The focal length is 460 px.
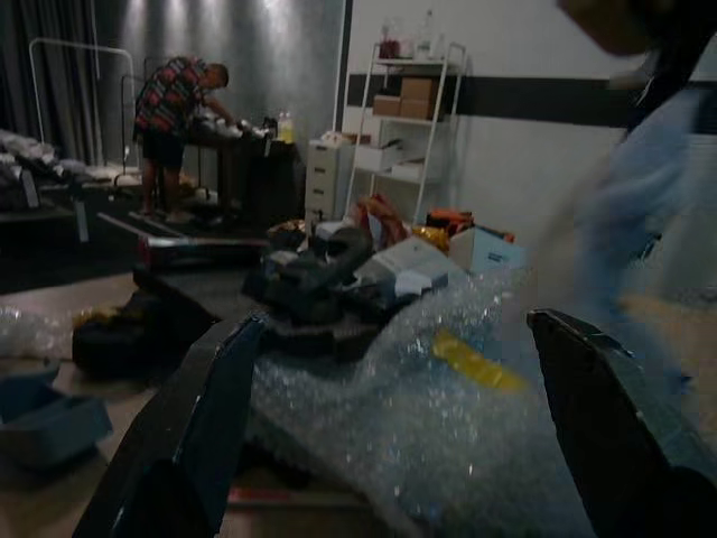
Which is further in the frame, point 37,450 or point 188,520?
point 37,450

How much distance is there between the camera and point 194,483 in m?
0.068

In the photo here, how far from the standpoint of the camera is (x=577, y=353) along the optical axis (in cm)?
8.8

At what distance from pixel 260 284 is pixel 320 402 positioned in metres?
0.134

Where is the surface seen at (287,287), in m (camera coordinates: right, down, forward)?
(-0.061, 0.019, 0.373)

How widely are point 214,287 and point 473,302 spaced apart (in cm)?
26.2

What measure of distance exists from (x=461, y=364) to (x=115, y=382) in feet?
1.026

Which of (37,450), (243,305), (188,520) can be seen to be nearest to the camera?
(188,520)

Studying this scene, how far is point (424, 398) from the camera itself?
0.263m

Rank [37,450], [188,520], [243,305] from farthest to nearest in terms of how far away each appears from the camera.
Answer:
[243,305] → [37,450] → [188,520]

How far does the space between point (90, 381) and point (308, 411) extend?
22.9 cm

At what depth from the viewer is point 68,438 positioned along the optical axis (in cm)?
29.8

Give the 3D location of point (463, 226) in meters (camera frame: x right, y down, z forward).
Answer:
(0.177, -0.066, 0.797)

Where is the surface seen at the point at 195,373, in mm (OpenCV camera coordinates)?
(-28, 19, 78)

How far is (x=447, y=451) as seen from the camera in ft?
0.794

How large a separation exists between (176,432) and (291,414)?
0.813 feet

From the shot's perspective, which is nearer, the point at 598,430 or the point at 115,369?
the point at 598,430

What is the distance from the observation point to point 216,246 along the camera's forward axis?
497 mm

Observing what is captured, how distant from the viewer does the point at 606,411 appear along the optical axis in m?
0.076

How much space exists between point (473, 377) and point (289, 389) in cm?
12.5

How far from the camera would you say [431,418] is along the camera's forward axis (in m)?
0.256

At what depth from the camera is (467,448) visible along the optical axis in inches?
9.38

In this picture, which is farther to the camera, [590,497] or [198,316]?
[198,316]
